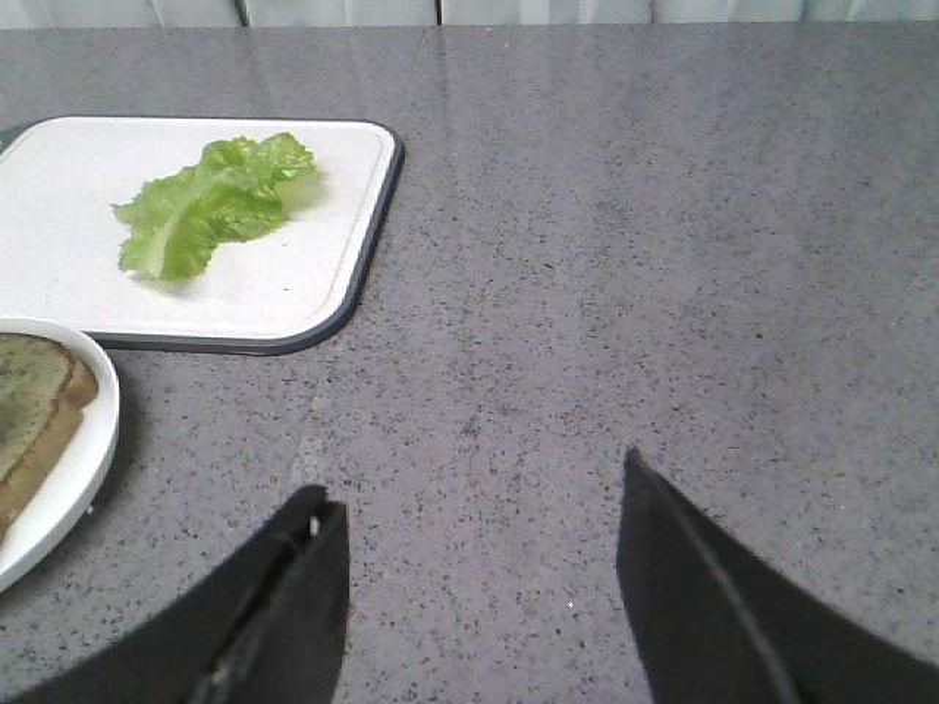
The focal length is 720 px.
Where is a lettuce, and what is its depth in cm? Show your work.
Pixel: (213, 206)
Edge pixels: (119, 261), (306, 148)
Size in the image = sqrt((306 - 119)^2 + (261 - 148)^2) = 218 px
True size ≈ 14.3 cm
Depth = focal length * true size / size in the image = 720 * 14.3 / 218 = 47.2 cm
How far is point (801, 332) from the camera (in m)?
0.394
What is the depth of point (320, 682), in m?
0.099
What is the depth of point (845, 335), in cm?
39.0
